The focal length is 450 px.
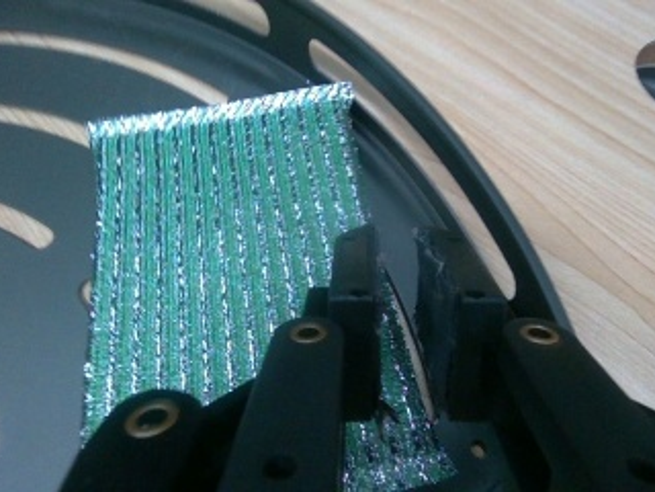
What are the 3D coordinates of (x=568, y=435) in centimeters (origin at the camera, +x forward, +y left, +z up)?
(4.9, -2.8, -2.2)

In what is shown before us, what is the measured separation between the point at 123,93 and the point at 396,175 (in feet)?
0.38

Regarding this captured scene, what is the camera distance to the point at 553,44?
0.631ft

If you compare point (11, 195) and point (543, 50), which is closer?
point (11, 195)

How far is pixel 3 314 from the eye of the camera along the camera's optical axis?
14.5cm

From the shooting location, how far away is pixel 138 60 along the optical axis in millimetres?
192

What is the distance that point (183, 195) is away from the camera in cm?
14.5

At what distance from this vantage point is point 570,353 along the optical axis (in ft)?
0.21

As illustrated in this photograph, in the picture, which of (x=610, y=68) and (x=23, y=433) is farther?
(x=610, y=68)

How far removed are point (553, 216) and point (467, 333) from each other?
0.10 m

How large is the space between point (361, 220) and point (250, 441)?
94 mm

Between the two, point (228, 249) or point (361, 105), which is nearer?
point (228, 249)

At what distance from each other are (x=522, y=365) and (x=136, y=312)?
0.10 meters

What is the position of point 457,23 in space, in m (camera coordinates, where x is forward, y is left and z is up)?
(0.199, -0.060, 0.101)

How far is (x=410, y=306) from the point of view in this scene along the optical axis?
0.422 ft

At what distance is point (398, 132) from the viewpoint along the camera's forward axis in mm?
157

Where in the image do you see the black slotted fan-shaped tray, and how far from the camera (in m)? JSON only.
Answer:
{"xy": [11, 132], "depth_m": 0.177}

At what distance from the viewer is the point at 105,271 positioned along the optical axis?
12.9cm
